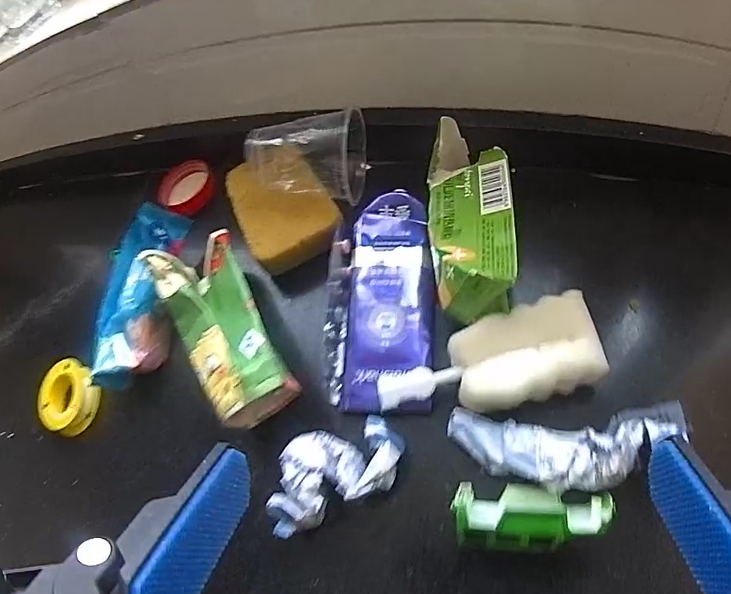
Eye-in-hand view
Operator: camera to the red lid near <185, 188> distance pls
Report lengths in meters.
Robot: 0.399 m
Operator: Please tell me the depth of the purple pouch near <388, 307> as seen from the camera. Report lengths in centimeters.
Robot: 28.9 cm
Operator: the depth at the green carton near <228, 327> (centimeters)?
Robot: 26.9 cm
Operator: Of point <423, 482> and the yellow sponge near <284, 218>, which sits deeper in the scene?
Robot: the yellow sponge near <284, 218>
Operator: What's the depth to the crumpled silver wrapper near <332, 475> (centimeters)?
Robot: 24.1 cm
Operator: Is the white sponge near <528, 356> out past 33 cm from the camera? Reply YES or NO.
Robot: NO
